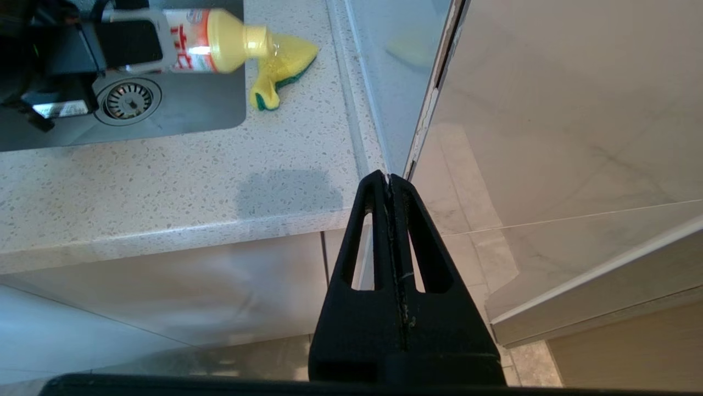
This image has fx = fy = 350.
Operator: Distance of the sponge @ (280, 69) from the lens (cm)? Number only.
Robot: 35.0
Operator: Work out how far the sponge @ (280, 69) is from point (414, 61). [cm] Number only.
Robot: 20.5
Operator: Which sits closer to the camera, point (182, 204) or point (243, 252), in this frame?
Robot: point (182, 204)
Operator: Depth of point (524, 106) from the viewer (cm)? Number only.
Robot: 18.6
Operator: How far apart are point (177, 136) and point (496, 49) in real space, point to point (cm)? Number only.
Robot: 28.7
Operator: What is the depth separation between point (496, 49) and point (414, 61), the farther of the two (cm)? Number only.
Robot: 3.1
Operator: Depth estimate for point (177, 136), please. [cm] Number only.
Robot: 32.8
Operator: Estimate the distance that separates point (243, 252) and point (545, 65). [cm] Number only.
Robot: 30.9
